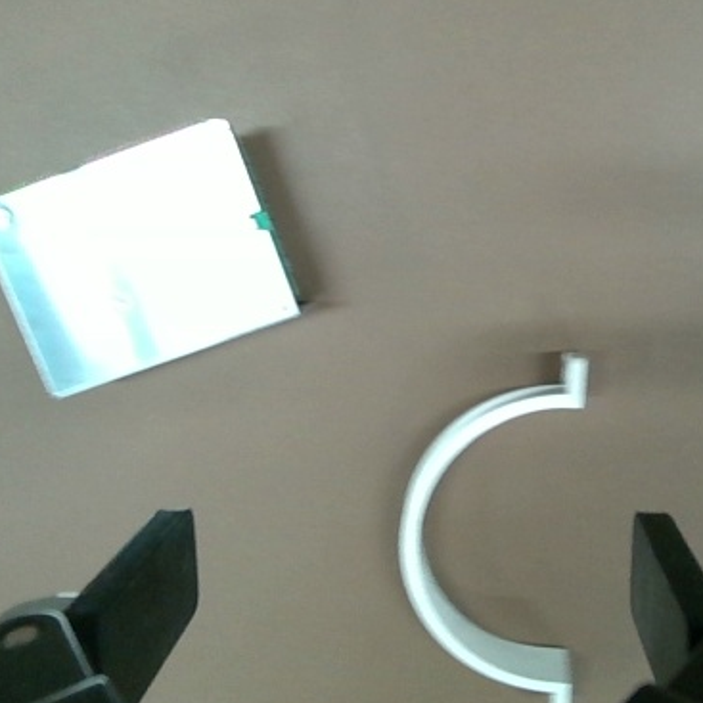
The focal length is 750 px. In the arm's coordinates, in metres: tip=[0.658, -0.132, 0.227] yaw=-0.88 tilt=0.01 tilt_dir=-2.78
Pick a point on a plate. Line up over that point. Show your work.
Plate: at (138, 284)
Going straight down, the gripper lands at: (443, 346)
Error right in the image ≈ -0.145 m
Error up in the image ≈ 0.040 m
Image right, in the arm's axes = (cos(yaw), sin(yaw)) = (cos(-0.88), sin(-0.88)) = (0.637, -0.771)
Image up, in the arm's axes = (-sin(yaw), cos(yaw)) = (0.771, 0.637)
Move = error right × image right + error up × image up = -0.145 × (0.637, -0.771) + 0.040 × (0.771, 0.637) = (-0.062, 0.137) m
Target = tip + move = (0.658, -0.132) + (-0.062, 0.137) = (0.596, 0.005) m
Distance to move = √((-0.062)² + 0.137²) = 0.150 m
Lined up already (within 0.02 m)? 0.150 ≥ 0.02, so no
